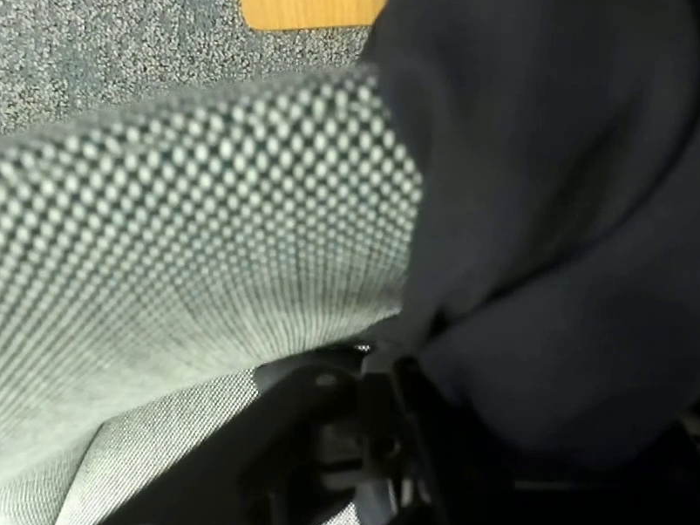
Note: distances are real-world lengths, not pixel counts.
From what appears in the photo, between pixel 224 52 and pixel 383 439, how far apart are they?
2.815 ft

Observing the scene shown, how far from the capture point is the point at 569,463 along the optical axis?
0.096m

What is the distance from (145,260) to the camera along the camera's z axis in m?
0.100

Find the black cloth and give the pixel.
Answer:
[618,180]

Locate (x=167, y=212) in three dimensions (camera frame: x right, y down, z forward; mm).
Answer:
(-27, -7, 95)

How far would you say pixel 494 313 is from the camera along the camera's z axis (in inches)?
3.74

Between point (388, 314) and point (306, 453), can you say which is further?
point (388, 314)

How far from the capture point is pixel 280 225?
10.2 cm

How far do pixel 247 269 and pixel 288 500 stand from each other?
1.58 inches

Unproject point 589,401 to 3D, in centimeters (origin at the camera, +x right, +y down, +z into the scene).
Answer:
(3.5, 2.0, 9.3)

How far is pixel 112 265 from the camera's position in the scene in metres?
0.099

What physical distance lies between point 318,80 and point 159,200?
0.095 feet

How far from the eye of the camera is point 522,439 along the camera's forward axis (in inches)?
3.81

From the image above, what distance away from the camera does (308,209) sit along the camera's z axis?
0.329 ft

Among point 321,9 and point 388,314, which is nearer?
point 388,314

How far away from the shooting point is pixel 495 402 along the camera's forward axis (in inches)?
3.85

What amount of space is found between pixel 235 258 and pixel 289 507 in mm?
45
